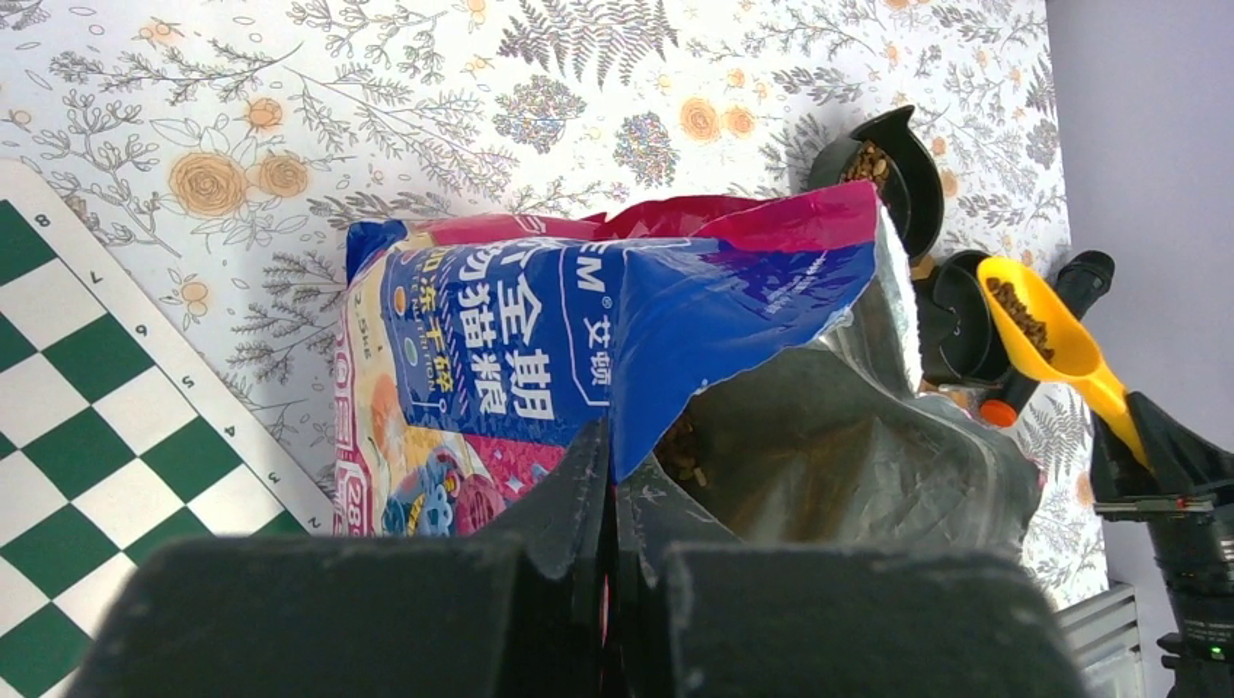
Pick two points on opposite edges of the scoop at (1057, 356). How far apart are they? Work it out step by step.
True size ~ 20.8 cm
Opposite edges: (980, 263), (1147, 466)
Size in the image = sqrt((1147 - 980)**2 + (466 - 263)**2) = 263 px
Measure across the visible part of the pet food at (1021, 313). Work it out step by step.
True size ~ 8.4 cm
Opposite edges: (993, 278), (1054, 354)
Size in the image = sqrt((1054 - 993)**2 + (354 - 278)**2) = 97 px
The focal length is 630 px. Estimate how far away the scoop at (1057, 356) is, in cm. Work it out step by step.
Distance = focal length * true size / size in the image = 630 * 20.8 / 263 = 49.8 cm
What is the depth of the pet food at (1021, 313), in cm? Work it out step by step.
Distance = focal length * true size / size in the image = 630 * 8.4 / 97 = 54.6 cm
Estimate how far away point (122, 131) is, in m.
0.36
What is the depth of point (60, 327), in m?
0.34
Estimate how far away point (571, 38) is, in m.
0.48
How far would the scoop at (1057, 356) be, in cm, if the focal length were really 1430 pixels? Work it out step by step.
Distance = focal length * true size / size in the image = 1430 * 20.8 / 263 = 113.1 cm
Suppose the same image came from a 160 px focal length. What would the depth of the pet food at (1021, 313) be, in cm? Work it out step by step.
Distance = focal length * true size / size in the image = 160 * 8.4 / 97 = 13.9 cm
